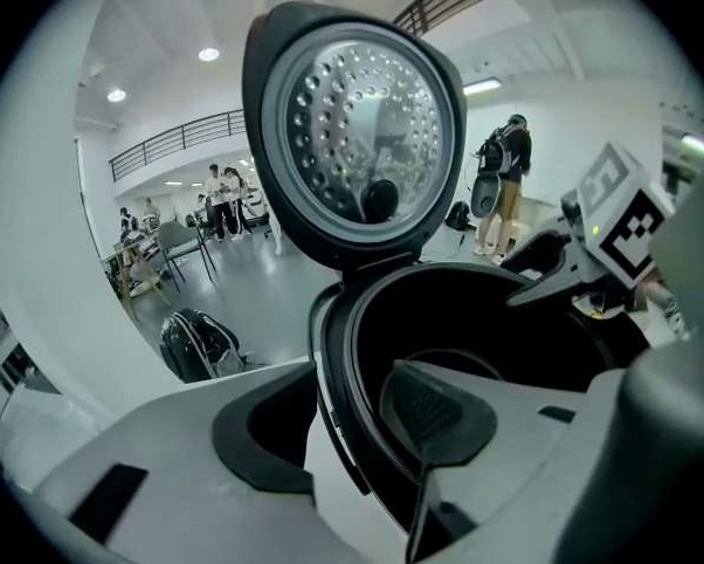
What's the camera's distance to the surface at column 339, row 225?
It's about 16.8 centimeters away.
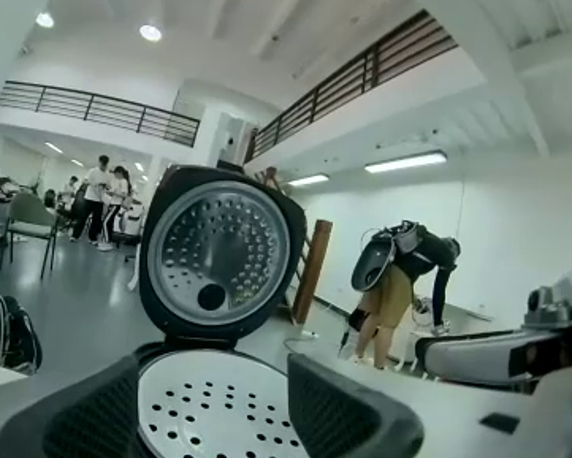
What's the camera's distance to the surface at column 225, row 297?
It's about 36.5 centimeters away.
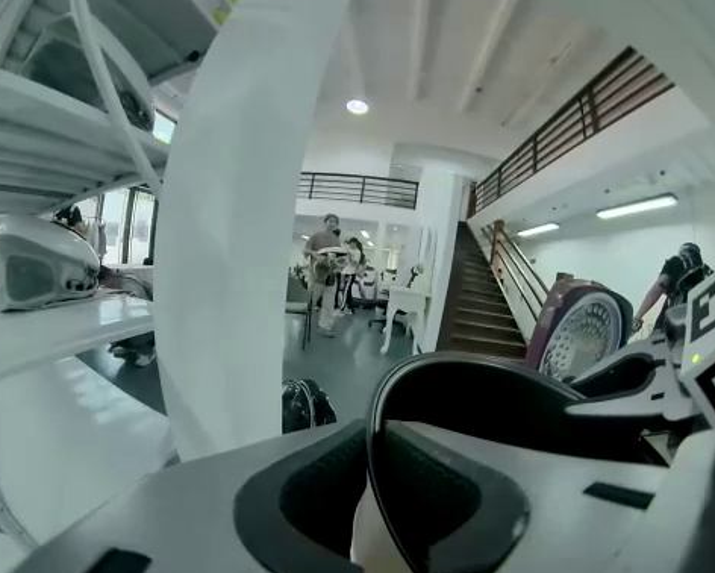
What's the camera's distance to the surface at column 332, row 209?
It's about 580.4 centimeters away.
